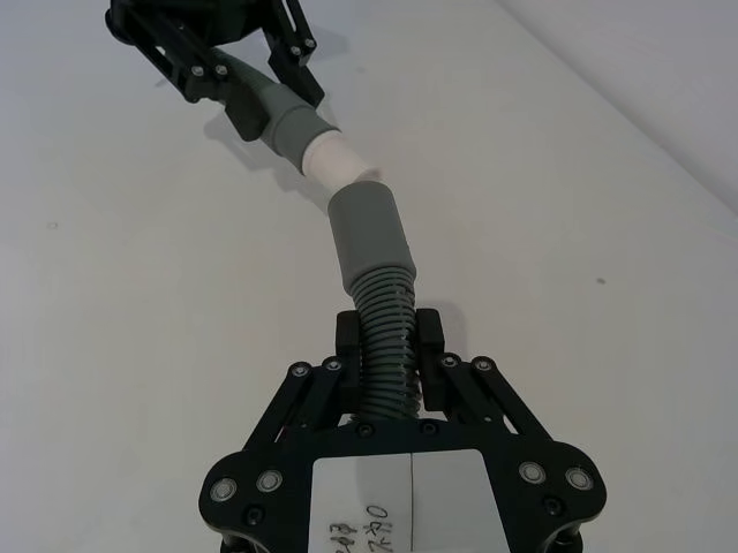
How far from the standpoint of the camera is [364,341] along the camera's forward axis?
0.165m

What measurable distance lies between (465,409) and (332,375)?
4.3cm

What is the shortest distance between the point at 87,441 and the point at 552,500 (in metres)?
0.216

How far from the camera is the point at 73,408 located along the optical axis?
0.227 m

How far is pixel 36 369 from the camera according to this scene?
0.785 ft

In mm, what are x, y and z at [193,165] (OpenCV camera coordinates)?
(-125, -80, 323)

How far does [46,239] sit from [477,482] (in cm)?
30.4

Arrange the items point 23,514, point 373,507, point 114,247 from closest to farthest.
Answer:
point 373,507 < point 23,514 < point 114,247

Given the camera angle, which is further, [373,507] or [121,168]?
[121,168]

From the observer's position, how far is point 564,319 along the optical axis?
0.917 ft

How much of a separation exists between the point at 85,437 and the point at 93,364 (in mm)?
38

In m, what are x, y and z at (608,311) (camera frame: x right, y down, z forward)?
(0.149, 0.022, 0.280)

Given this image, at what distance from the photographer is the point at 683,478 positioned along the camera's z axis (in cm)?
22.0

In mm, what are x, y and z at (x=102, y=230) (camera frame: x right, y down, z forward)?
(-172, -30, 291)

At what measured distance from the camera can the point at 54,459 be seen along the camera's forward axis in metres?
0.216

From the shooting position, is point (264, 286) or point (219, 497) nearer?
point (219, 497)

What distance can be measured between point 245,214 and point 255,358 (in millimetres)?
103

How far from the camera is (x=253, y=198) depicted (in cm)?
30.4

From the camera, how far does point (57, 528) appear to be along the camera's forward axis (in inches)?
7.84

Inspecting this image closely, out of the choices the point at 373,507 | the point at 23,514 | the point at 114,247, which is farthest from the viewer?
the point at 114,247

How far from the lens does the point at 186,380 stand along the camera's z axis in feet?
0.762

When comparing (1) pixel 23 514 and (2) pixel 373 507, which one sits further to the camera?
(1) pixel 23 514

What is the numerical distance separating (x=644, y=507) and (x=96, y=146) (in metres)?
0.416
